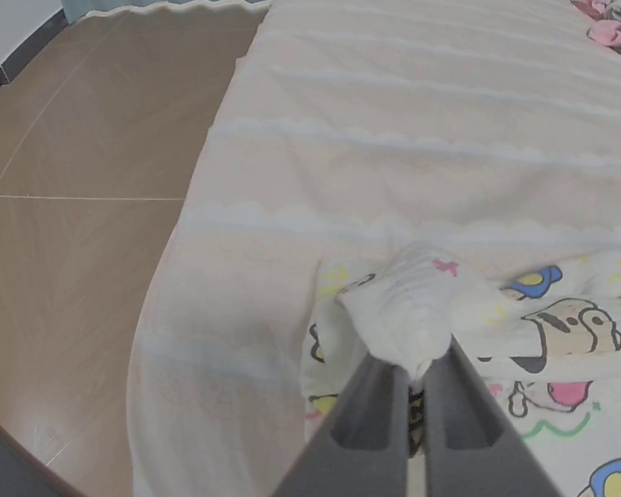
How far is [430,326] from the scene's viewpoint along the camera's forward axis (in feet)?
0.252

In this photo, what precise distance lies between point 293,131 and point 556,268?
0.192 metres

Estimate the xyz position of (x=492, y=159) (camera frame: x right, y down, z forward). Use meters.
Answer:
(0.131, -0.061, 0.200)

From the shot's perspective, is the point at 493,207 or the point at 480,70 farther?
the point at 480,70

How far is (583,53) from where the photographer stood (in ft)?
0.897

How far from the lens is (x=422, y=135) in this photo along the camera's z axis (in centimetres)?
21.5

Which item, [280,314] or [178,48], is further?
[178,48]

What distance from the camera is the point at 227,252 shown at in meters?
0.186

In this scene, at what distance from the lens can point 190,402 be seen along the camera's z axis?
15.3 cm

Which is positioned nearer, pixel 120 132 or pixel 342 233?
pixel 342 233

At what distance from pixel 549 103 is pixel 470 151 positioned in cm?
13.0

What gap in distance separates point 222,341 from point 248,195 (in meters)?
0.086

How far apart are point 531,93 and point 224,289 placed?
0.312 metres

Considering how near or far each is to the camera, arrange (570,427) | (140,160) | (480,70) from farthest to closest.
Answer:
(140,160) → (480,70) → (570,427)

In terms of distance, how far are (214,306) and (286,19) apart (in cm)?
32.5

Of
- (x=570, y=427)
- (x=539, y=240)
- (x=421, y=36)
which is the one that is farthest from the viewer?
(x=421, y=36)

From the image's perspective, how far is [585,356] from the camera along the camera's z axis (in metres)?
0.096

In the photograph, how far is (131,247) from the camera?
68.7 cm

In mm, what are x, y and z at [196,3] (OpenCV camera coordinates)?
(-613, -1061, 1224)

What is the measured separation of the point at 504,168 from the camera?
195 mm

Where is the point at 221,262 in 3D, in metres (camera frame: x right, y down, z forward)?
(-0.049, 0.009, 0.184)

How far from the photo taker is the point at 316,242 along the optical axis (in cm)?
18.2

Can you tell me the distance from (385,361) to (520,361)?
6.2 centimetres
